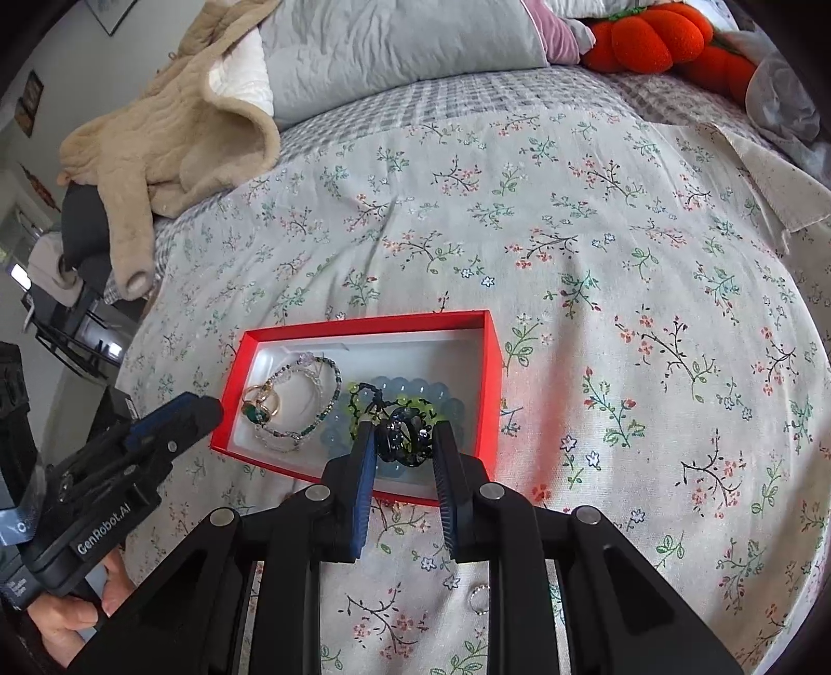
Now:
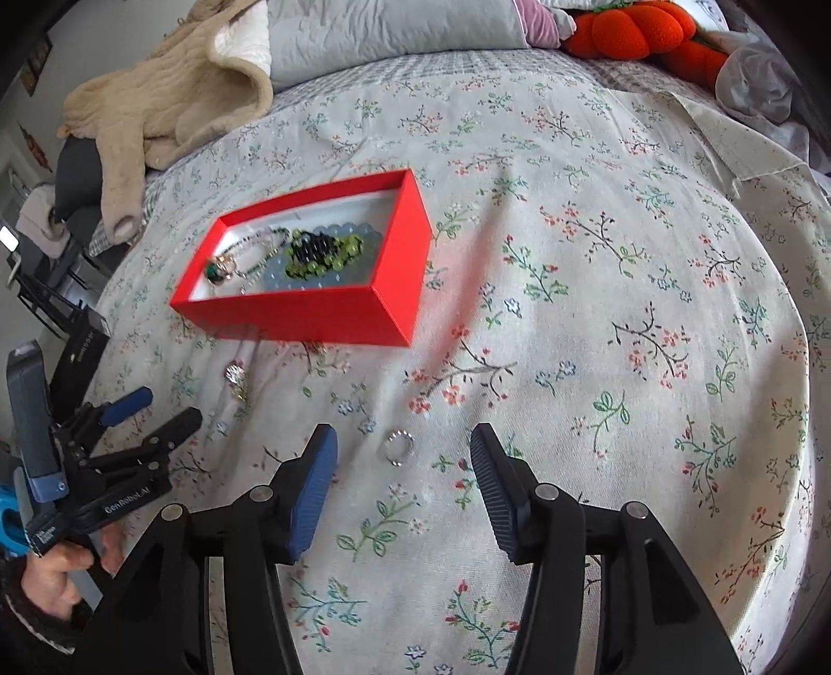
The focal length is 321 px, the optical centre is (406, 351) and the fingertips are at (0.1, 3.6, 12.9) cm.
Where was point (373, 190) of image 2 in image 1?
[441, 328]
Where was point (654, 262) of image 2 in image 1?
[722, 376]
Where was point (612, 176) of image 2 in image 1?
[679, 259]
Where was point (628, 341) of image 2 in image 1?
[693, 480]
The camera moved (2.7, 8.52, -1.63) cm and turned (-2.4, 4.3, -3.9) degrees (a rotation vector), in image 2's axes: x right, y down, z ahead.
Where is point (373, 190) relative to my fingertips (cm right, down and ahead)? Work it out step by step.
Same point in image 1: (441, 328)
Lens distortion: too large to triangulate
Depth ~ 18.7 cm
Right of the camera ~ -2.2 cm
Down from the camera ~ -10.4 cm
From the fingertips = (right, down, depth) - fingertips = (-2.2, -10.4, 18.7) - (0.1, 3.6, 12.9) = (-2.3, -14.0, 5.8) cm
Between the fingers? no
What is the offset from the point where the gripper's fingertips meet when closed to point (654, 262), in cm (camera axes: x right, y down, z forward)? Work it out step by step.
Same point in image 1: (722, 376)
Lens distortion: too large to triangulate
Depth ~ 16.2 cm
Right of the camera ~ 16.7 cm
Down from the camera ~ -6.0 cm
From the fingertips = (right, down, depth) - fingertips = (16.7, -6.0, 16.2) - (0.1, 3.6, 12.9) = (16.6, -9.6, 3.3) cm
Between the fingers? no
